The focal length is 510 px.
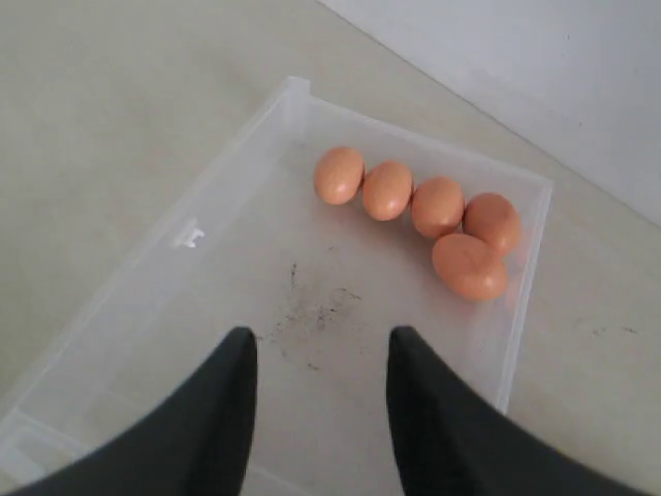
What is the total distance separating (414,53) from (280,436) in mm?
454

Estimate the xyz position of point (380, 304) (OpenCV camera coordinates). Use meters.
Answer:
(0.039, 0.060, 0.389)

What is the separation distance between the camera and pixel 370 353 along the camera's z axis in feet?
1.187

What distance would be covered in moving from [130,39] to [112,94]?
0.112m

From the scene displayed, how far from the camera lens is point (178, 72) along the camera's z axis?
57.3cm

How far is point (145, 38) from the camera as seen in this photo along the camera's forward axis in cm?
61.7

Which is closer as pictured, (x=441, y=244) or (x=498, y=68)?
(x=441, y=244)

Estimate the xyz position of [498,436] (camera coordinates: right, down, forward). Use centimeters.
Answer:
(2.5, 3.1, 7.6)

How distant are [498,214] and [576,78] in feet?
0.537

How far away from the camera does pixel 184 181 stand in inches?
18.21

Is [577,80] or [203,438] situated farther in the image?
[577,80]

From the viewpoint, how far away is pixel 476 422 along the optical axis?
7.9cm

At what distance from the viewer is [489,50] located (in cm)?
51.8

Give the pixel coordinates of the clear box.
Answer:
(259, 207)

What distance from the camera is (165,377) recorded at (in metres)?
0.342

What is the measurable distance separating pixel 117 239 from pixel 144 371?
122 mm

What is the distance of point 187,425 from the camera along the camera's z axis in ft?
0.253

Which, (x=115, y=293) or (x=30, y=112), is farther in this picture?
(x=30, y=112)
